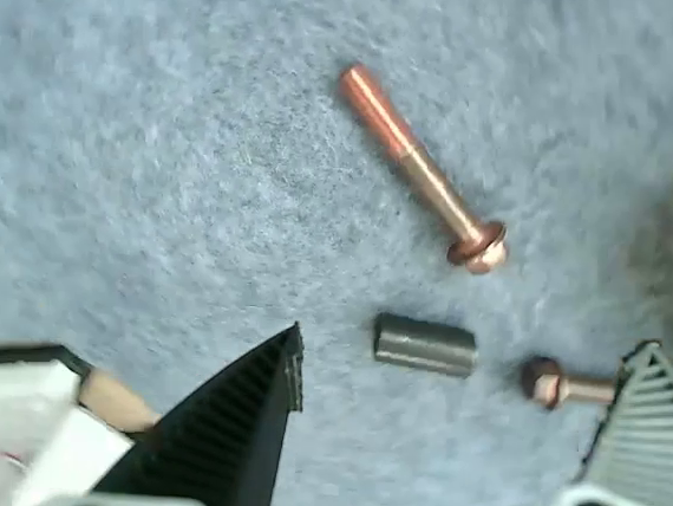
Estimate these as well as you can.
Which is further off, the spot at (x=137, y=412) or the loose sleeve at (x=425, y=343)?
The spot at (x=137, y=412).
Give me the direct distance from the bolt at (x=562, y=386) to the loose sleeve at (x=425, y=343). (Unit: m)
0.051 m.
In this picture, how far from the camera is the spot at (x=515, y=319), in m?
0.190 m.
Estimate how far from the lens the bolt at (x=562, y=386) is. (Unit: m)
0.188 m.
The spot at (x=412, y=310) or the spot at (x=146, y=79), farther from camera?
The spot at (x=412, y=310).
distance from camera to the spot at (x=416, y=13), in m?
0.150 m.
